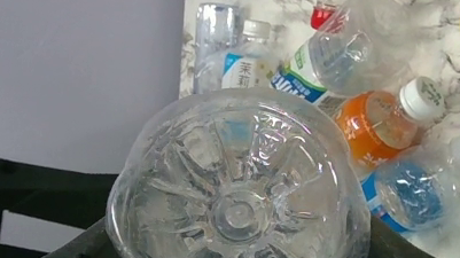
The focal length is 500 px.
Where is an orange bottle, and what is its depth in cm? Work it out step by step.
Pixel: (381, 119)
Edges: (382, 91), (405, 148)
Size in the image = √((405 − 382)² + (148 − 91)²) = 61 px
True size ≈ 5.1 cm
Distance from the camera = focal length × true size / size in the image = 500 × 5.1 / 61 = 41.8 cm
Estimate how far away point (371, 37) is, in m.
0.394
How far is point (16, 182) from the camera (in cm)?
23.5
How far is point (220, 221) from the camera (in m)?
0.125
